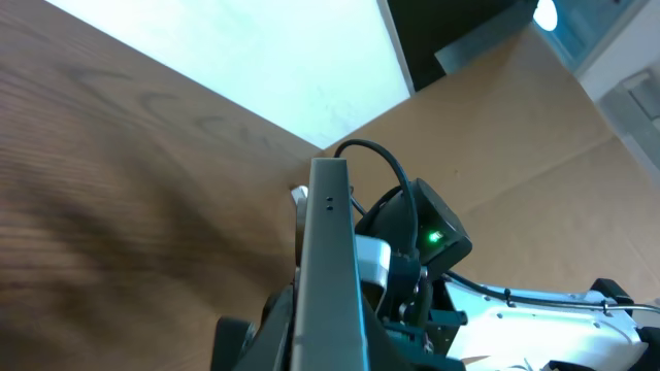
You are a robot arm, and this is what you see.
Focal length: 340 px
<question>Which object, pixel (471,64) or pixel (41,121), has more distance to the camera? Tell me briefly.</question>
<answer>Probably pixel (471,64).</answer>
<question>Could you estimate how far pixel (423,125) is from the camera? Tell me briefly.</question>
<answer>Roughly 1071 mm.</answer>
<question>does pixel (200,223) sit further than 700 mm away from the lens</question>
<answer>no</answer>
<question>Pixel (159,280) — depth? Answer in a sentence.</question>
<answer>The camera is 340 mm from pixel (159,280).</answer>
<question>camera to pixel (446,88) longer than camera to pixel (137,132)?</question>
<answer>yes</answer>
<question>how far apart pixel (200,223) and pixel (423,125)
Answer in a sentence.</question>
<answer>It's about 820 mm.</answer>
